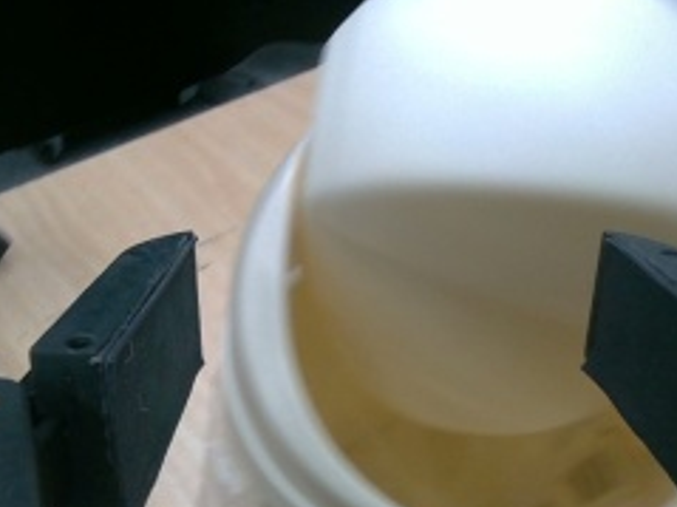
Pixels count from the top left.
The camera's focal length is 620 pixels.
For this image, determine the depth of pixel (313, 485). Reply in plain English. It's 0.120 m away.
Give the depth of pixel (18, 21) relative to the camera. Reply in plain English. 1.155 m from the camera.
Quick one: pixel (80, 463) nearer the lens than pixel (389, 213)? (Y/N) Y
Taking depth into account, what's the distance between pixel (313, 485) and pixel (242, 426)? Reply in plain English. I get 0.026 m.
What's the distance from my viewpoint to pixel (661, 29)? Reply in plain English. I'd estimate 0.118 m.
